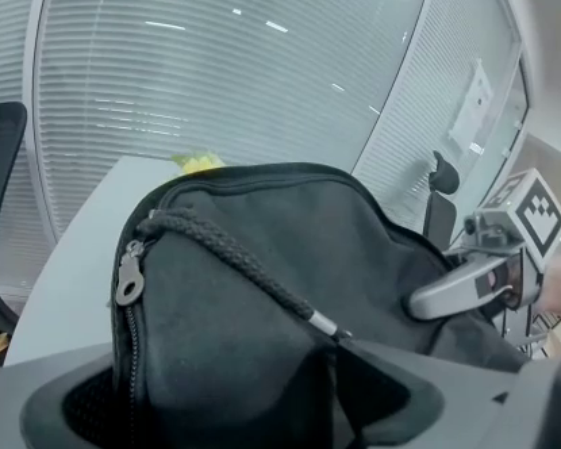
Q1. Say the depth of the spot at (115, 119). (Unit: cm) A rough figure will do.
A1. 41 centimeters

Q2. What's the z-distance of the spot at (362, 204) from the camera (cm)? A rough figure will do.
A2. 18 centimeters

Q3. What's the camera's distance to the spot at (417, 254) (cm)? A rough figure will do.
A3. 17 centimeters

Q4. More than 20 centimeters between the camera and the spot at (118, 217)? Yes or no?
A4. yes

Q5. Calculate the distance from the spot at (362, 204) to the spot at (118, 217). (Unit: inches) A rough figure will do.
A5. 13 inches

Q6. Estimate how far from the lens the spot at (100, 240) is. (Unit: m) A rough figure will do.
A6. 0.20 meters

